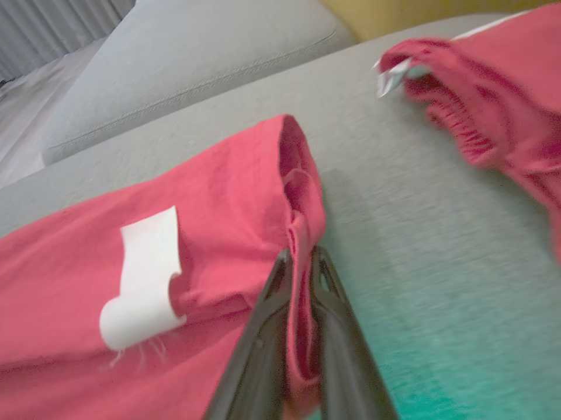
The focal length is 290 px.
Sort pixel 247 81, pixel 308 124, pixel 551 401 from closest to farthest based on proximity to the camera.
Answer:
pixel 551 401 < pixel 308 124 < pixel 247 81

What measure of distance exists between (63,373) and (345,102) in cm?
21.5

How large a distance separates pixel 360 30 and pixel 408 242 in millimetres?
457

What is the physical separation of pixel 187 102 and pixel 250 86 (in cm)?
19.2

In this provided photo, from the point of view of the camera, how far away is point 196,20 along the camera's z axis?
1.848 ft

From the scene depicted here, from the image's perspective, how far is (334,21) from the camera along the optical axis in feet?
1.50

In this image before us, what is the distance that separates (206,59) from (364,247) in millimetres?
432

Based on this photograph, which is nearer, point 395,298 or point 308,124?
point 395,298

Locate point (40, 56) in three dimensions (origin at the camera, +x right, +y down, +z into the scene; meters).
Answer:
(-2.302, -1.473, 2.930)

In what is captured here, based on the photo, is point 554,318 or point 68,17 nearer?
point 554,318

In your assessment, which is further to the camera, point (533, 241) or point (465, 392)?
point (533, 241)

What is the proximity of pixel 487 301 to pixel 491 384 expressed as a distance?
0.03m

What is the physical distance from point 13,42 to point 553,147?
4043 mm

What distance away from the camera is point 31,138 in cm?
160.5

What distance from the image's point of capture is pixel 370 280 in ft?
0.36

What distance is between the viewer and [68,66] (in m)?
2.54

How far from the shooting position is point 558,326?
0.08 m

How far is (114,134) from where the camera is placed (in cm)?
45.2

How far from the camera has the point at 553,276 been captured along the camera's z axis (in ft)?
0.30

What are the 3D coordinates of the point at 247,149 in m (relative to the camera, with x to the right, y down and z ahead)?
(-0.015, -0.028, 0.139)

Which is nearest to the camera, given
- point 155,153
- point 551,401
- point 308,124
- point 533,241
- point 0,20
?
point 551,401

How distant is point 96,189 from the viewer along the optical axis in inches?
8.69

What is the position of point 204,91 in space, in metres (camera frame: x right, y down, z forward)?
(-0.108, -0.170, 0.435)
